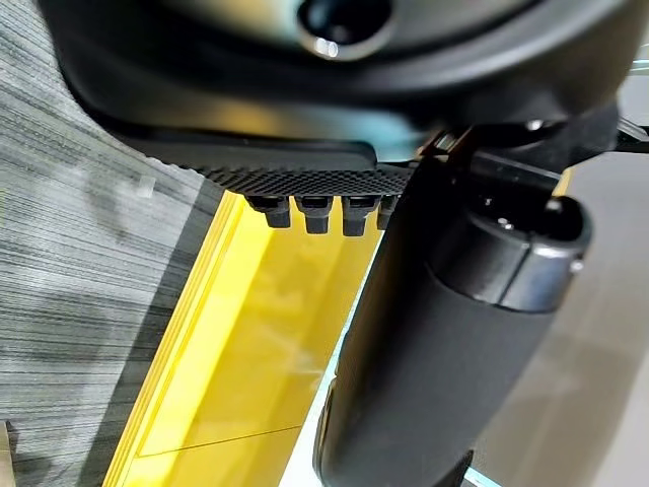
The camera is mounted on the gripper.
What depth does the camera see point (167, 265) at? roughly 63.3 cm
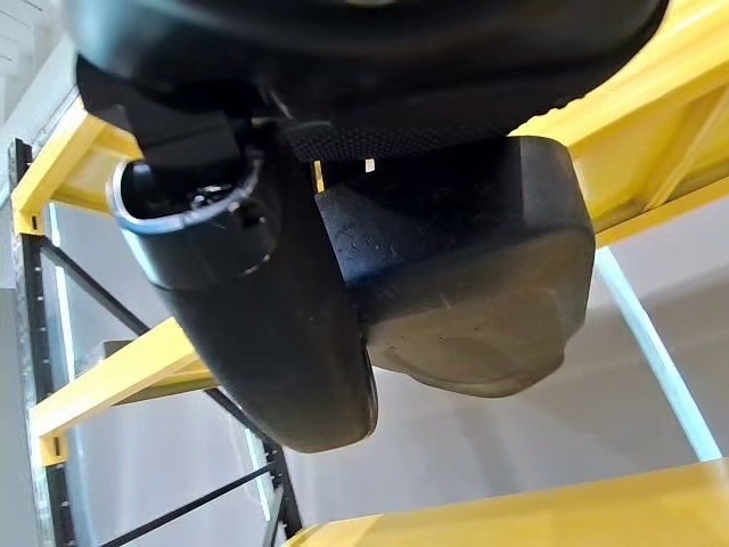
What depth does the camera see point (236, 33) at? roughly 3.9 cm
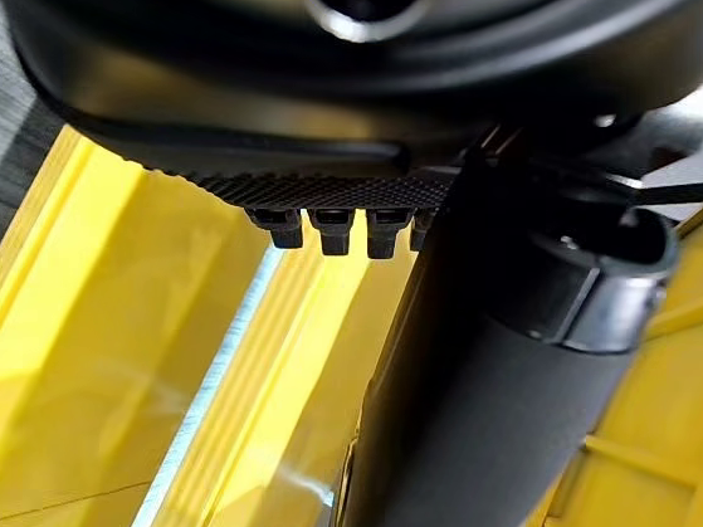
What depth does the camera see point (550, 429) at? roughly 6.1 cm
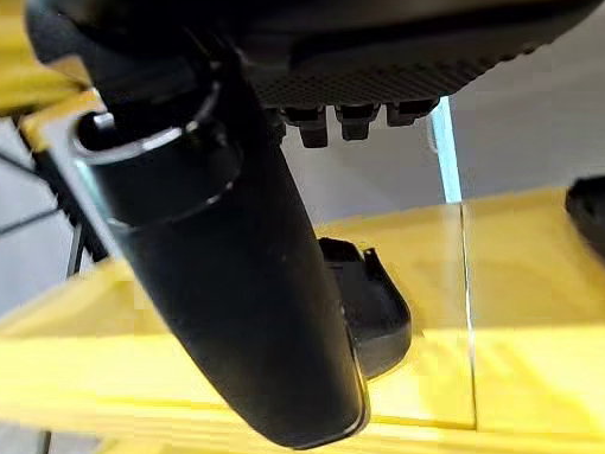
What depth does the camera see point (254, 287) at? roughly 6.3 cm
